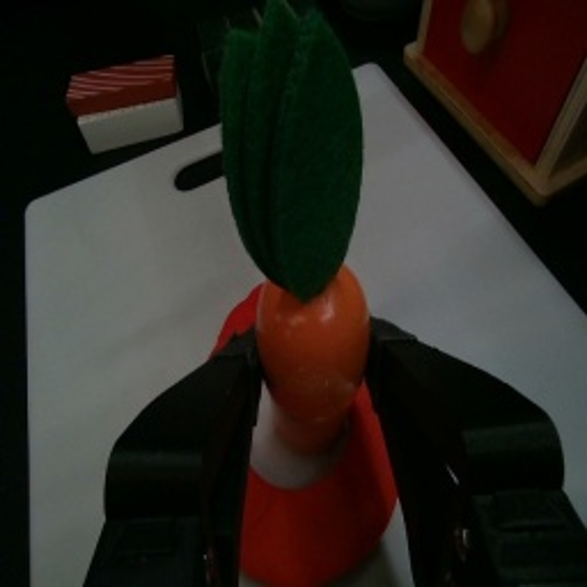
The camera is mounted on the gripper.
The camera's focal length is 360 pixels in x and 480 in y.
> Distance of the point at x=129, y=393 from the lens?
~17.2 centimetres
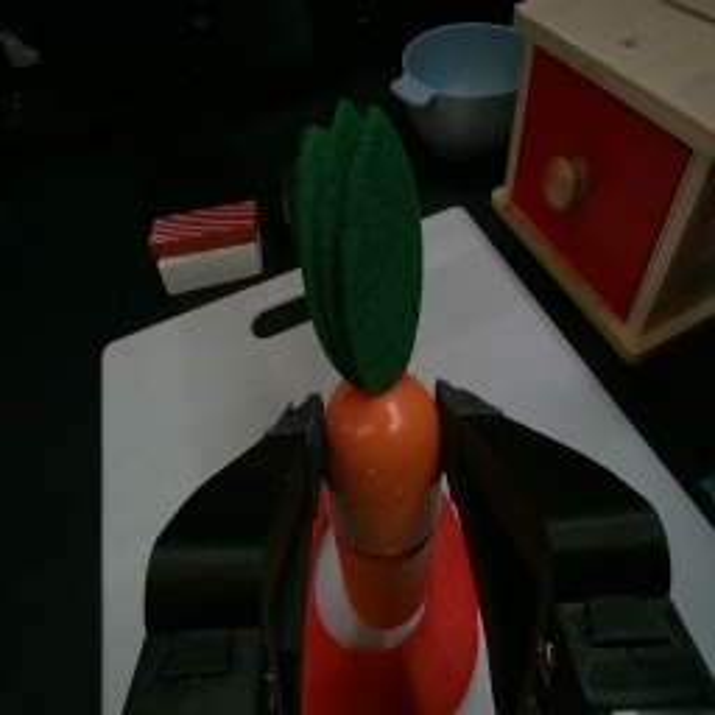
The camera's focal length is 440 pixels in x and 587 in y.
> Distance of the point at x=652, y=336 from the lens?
~24.6 centimetres
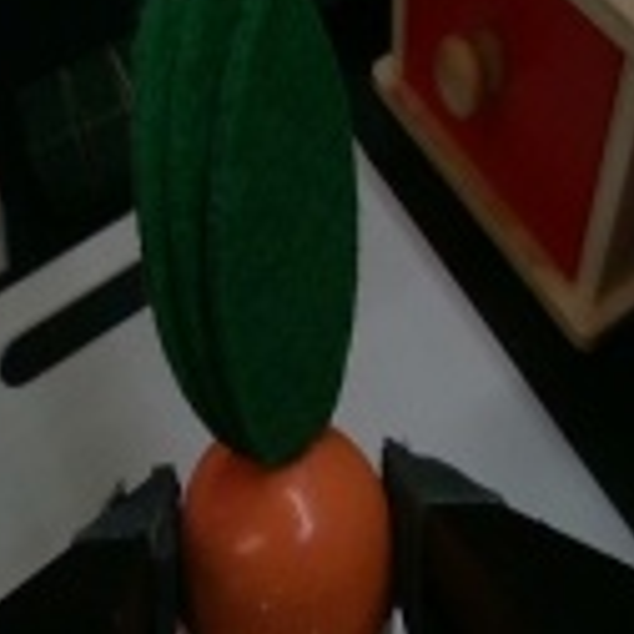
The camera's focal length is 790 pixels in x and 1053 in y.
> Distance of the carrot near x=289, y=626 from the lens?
~11.7 centimetres
